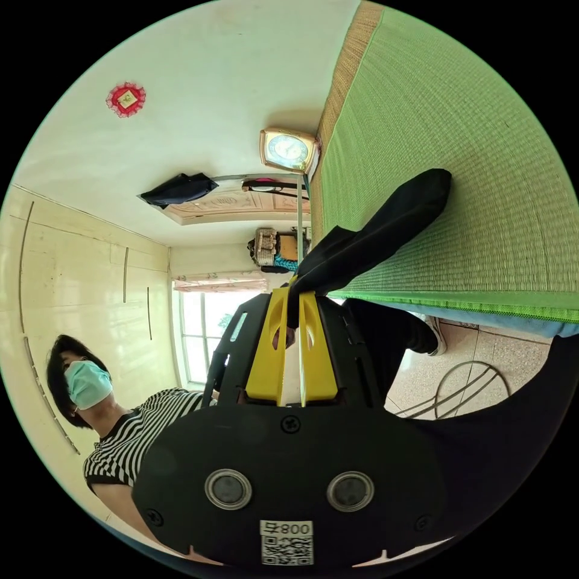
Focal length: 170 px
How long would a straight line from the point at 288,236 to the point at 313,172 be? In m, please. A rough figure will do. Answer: 1.9 meters
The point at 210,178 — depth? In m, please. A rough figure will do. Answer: 1.3 meters
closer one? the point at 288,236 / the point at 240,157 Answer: the point at 240,157
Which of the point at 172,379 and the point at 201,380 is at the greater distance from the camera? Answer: the point at 201,380
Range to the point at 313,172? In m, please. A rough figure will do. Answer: 1.0 meters
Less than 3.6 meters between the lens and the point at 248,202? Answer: yep
